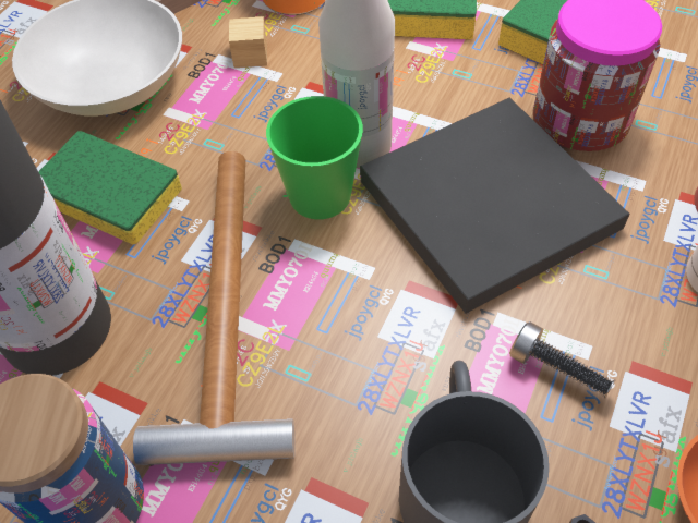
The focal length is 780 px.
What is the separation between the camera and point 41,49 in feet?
2.540

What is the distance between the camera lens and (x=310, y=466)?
0.549 meters

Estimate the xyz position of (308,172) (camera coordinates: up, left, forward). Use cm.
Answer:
(7.0, 3.2, 61.1)

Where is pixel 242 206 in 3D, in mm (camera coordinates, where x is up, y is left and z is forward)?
(47, 91, 666)

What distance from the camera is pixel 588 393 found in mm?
576

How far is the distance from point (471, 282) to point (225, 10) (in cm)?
43.9

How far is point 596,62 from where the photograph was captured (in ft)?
2.065

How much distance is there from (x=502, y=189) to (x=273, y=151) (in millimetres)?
197

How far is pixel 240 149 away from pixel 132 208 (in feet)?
0.405

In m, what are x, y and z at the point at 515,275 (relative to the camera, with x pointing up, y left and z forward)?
(-0.011, -0.130, 0.612)

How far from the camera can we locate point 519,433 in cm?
49.9

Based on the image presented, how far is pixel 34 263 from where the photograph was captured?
1.640ft

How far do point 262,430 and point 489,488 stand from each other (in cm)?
16.0

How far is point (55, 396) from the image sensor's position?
435 millimetres

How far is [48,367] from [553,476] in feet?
1.238

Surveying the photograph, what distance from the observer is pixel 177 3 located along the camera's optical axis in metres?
0.838

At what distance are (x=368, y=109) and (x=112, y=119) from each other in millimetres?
267

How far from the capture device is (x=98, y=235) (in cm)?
67.2
